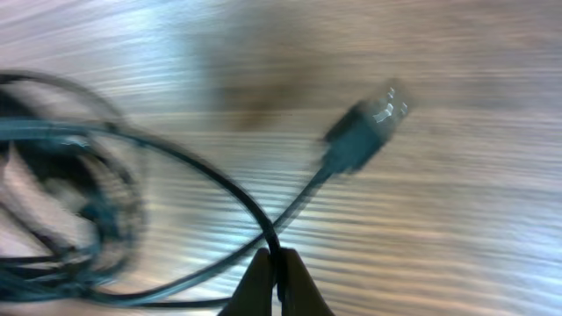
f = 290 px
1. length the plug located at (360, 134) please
5.6 centimetres
